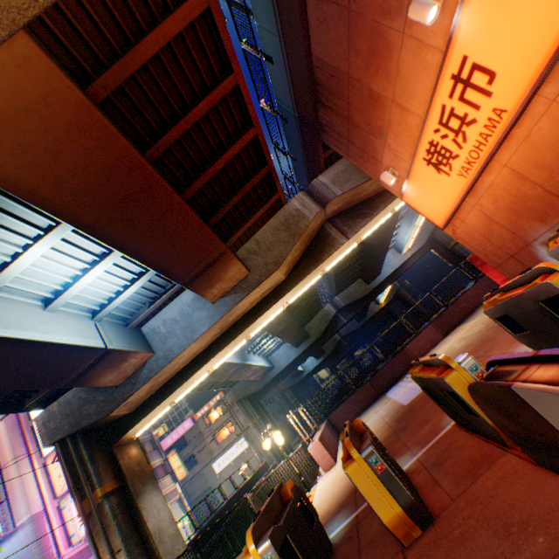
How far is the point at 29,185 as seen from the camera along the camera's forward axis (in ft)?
16.4

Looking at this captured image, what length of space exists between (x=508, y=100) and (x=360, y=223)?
8775 millimetres

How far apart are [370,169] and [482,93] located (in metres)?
4.74

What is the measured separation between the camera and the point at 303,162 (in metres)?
13.9

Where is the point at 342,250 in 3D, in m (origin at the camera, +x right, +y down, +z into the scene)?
(3.14, -1.45, 13.85)

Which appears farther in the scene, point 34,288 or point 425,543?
point 34,288

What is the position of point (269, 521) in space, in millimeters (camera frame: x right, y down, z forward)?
(-149, 3588, 4152)

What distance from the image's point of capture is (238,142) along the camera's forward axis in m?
8.96

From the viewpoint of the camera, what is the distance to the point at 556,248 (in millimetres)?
5340

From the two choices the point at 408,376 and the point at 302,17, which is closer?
the point at 302,17

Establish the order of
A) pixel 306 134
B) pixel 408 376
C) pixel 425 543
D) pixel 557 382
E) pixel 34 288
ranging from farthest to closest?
pixel 408 376 > pixel 306 134 > pixel 34 288 > pixel 425 543 > pixel 557 382

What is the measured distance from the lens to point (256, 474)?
2717 centimetres

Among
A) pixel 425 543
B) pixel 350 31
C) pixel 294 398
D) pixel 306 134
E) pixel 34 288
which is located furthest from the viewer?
pixel 294 398

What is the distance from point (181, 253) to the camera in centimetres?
877

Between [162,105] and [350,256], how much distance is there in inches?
819

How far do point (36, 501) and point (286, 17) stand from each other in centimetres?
3268

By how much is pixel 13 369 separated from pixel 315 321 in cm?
2795

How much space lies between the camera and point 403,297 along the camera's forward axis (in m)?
57.2

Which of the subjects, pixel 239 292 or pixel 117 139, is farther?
pixel 239 292

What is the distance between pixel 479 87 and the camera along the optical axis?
195 inches

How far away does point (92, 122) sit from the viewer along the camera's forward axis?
4918 mm

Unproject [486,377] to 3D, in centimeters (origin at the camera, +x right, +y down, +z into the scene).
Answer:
(201, 95, 271)

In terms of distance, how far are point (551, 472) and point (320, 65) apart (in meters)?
9.76
